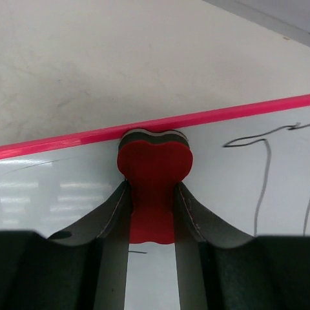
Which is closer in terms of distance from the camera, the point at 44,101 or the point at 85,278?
the point at 85,278

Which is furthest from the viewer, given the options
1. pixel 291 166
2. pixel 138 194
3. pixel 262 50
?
pixel 262 50

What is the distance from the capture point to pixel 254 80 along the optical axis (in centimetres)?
34.5

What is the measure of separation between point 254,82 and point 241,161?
0.226 meters

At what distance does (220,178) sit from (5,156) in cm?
12.7

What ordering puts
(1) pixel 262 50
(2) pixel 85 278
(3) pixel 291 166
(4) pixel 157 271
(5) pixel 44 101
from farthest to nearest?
1. (1) pixel 262 50
2. (5) pixel 44 101
3. (4) pixel 157 271
4. (3) pixel 291 166
5. (2) pixel 85 278

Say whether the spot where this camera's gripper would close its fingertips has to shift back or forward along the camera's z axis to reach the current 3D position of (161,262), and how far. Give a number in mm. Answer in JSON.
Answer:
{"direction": "forward", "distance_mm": 46}

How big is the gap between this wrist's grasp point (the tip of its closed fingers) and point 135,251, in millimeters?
65

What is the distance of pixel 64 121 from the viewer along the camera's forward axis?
12.65 inches

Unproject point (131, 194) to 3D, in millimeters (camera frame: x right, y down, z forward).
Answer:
(-13, 21, 136)

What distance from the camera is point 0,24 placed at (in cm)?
32.9

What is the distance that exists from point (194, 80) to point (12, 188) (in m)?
0.265

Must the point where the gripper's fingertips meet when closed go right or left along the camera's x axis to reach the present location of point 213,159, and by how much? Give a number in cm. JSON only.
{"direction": "right", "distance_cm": 3.8}

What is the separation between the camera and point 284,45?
0.354 metres

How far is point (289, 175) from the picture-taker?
0.172 m

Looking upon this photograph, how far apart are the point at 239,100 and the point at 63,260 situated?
336 millimetres

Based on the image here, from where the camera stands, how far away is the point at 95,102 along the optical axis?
326 mm

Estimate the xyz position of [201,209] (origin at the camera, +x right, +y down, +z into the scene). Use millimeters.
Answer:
(19, 22, 101)

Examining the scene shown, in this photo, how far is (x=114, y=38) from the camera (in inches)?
13.25

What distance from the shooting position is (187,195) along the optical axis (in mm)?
117

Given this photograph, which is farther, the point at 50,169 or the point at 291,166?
the point at 291,166

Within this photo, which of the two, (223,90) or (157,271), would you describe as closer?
(157,271)

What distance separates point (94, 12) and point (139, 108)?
0.146 meters

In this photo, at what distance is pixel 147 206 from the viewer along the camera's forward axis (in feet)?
0.458

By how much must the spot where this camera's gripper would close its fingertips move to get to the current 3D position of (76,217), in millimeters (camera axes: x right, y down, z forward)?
(-49, 21, 15)

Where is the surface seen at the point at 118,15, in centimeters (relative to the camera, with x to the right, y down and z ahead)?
(-4.8, -18.9, 34.1)

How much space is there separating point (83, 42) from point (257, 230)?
1.000ft
